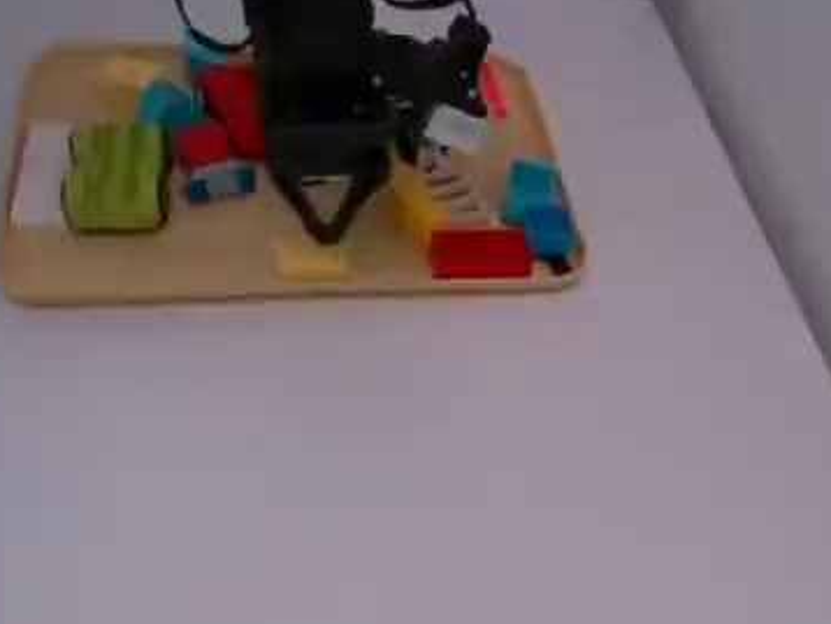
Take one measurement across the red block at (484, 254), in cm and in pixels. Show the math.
Actual span ≈ 6.7 cm
Edges: (430, 254), (530, 254)
Span in the image = 530 - 430 = 100 px
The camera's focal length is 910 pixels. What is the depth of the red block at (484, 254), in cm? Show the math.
Distance from the camera = focal length × actual span / span in the image = 910 × 6.7 / 100 = 61.0 cm
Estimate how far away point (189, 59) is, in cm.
67.7
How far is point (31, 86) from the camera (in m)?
0.66
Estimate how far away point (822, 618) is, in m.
0.51
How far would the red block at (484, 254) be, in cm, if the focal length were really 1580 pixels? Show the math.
Distance from the camera = focal length × actual span / span in the image = 1580 × 6.7 / 100 = 105.9 cm
